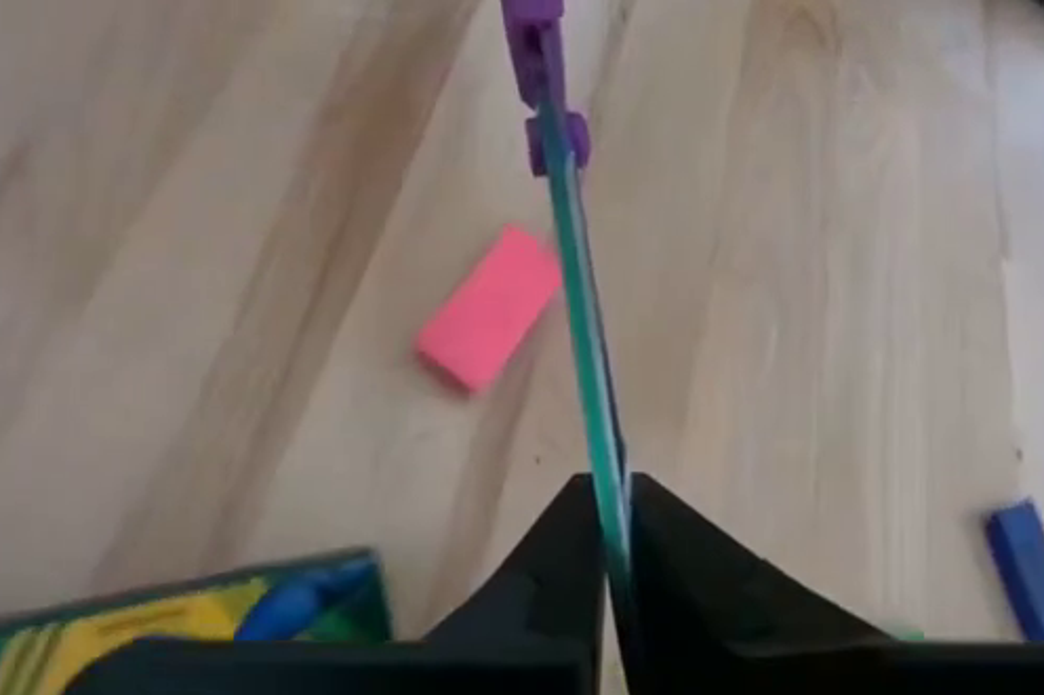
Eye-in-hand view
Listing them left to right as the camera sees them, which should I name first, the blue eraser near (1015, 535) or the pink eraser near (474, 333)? the pink eraser
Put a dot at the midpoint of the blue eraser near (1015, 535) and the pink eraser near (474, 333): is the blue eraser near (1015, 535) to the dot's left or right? right
